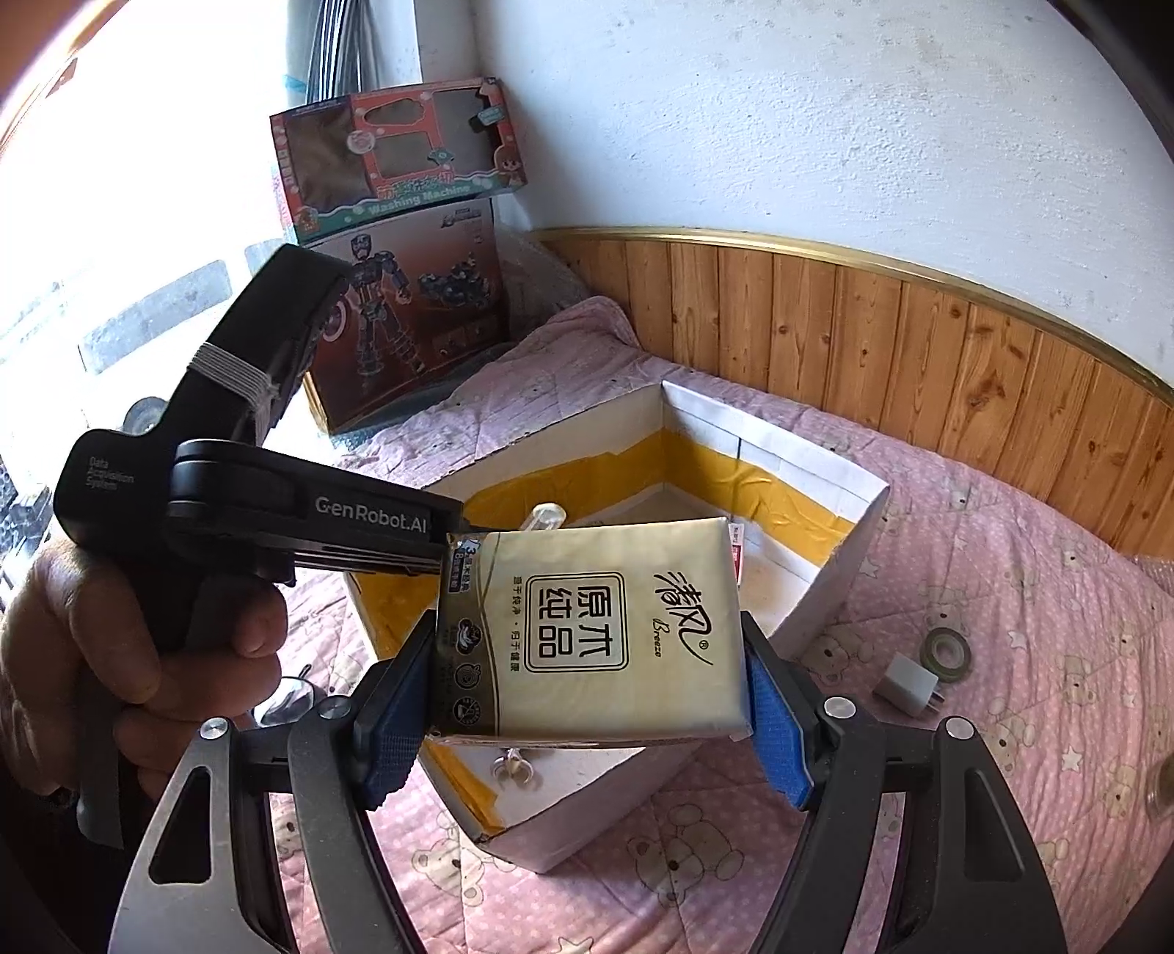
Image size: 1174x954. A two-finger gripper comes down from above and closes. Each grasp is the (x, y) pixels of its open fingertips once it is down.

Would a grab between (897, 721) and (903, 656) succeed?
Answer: Yes

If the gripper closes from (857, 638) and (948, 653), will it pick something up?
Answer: No

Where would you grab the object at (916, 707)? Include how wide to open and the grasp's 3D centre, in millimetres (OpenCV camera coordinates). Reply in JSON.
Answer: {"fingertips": [[853, 676], [949, 693]], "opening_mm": 87, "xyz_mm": [230, 137, 247]}

